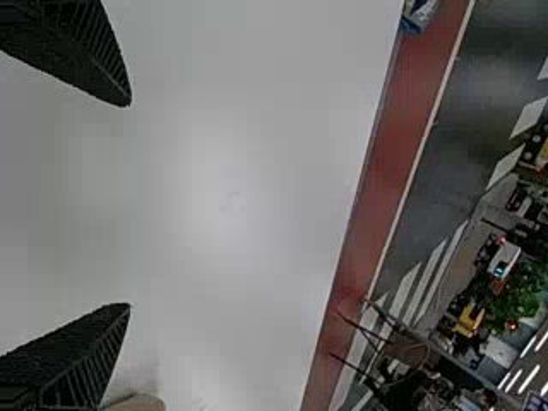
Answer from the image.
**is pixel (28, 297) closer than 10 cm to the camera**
No.

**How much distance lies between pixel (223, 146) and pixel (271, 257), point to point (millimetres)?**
198 mm.

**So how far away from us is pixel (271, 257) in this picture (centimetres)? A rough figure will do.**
49 cm.

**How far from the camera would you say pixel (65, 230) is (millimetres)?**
264 mm.

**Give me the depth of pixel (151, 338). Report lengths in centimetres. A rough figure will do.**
38 cm.

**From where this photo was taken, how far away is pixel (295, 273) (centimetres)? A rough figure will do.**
56 cm.

